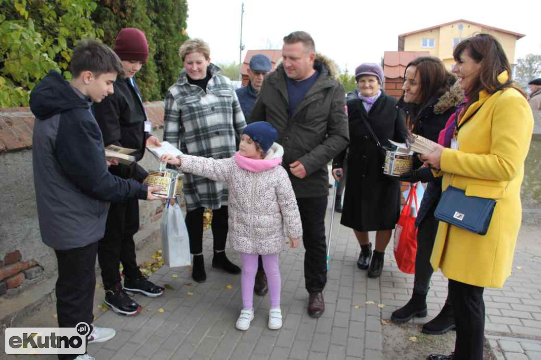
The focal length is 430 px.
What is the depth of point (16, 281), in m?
3.354
